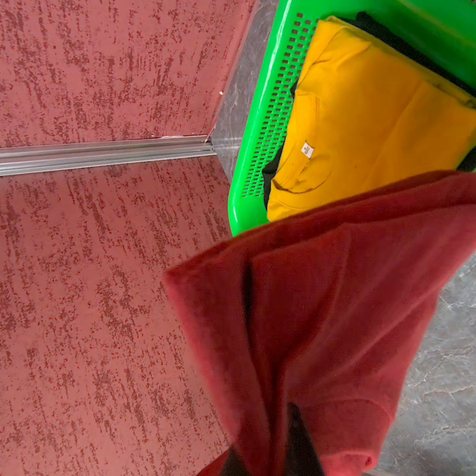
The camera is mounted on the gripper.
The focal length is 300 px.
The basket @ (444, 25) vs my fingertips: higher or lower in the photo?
Higher

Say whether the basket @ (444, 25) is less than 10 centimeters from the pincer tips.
No

